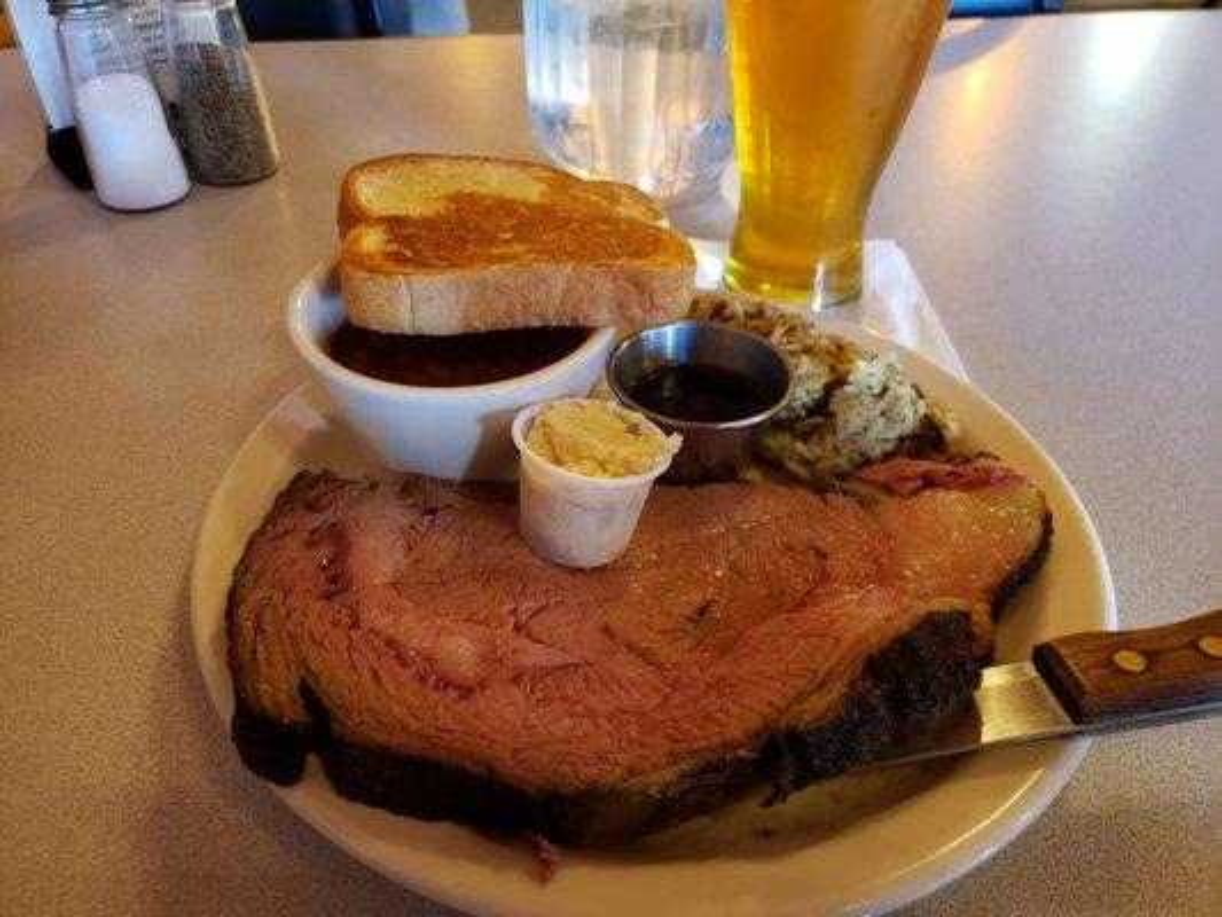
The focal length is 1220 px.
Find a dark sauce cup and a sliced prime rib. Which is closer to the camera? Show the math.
Dark sauce cup: pixel (705, 356), depth: about 42.1 cm
Sliced prime rib: pixel (613, 643), depth: about 33.0 cm
Comparison: 33.0 < 42.1
Closer to the camera: sliced prime rib
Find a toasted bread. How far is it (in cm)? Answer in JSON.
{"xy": [500, 248], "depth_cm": 39.5}
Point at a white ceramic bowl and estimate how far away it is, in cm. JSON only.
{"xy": [432, 411], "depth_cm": 36.0}
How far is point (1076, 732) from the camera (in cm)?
31.0
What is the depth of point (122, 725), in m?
0.345
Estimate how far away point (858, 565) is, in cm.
35.5
